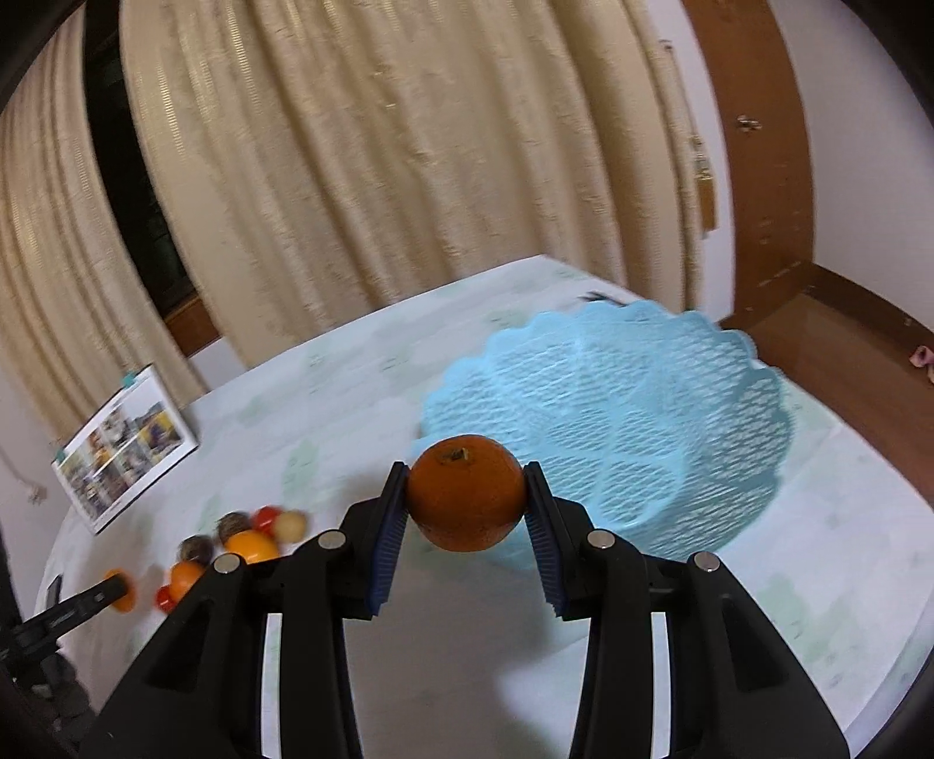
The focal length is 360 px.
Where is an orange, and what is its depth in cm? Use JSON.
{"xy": [465, 491], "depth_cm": 10.0}
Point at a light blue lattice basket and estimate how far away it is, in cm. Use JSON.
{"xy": [650, 417], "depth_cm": 21.9}
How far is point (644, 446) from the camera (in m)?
0.201
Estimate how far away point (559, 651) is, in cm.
12.8
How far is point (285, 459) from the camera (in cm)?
31.6
